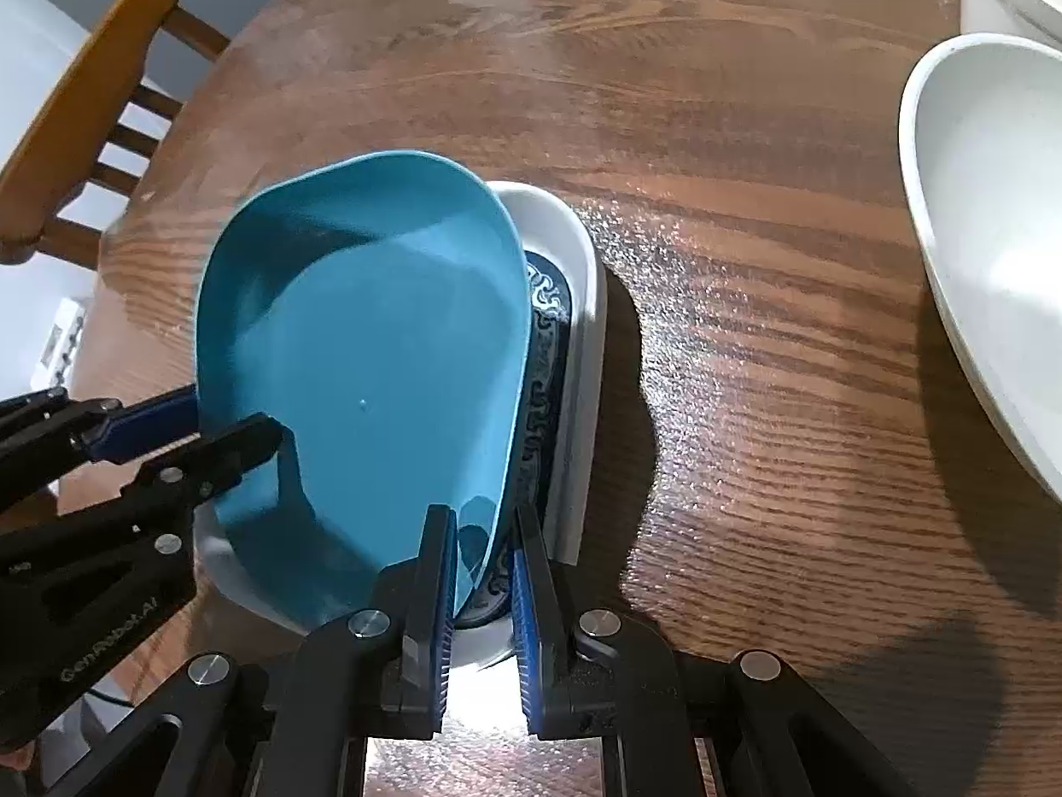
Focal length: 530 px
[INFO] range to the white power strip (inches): 47
